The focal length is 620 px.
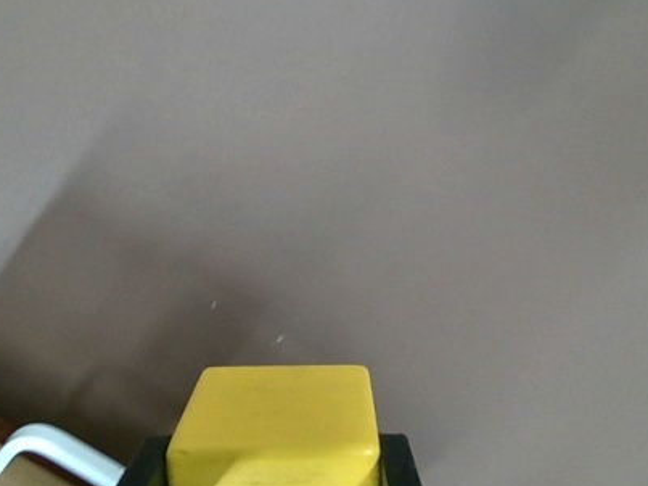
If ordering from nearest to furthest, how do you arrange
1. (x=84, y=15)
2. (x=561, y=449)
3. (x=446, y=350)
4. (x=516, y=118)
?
(x=84, y=15) → (x=516, y=118) → (x=446, y=350) → (x=561, y=449)

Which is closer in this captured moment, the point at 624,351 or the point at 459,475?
the point at 624,351

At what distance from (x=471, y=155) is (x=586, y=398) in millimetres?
222

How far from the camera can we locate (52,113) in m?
0.40

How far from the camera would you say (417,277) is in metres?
0.45

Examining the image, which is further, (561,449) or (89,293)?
(561,449)

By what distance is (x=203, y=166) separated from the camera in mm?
416

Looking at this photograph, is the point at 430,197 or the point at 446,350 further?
the point at 446,350

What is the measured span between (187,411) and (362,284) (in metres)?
0.29

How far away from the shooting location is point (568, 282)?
45.8 centimetres

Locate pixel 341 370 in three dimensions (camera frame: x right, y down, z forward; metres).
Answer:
(0.005, 0.039, 0.188)

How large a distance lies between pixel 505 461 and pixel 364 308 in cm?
18.4

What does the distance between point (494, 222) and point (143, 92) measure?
0.25 m

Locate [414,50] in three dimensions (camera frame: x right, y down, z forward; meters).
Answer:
(0.058, -0.123, 0.398)

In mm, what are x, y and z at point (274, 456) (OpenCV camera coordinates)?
(-12, 49, 144)

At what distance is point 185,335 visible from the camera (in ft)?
1.49

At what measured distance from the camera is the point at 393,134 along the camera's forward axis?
16.36 inches

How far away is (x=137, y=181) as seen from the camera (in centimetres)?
41.7

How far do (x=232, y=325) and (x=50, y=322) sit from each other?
0.13 m

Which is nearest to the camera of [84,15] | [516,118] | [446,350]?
[84,15]

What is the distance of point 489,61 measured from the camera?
0.40 m

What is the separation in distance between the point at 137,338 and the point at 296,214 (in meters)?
0.15

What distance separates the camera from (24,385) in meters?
0.46
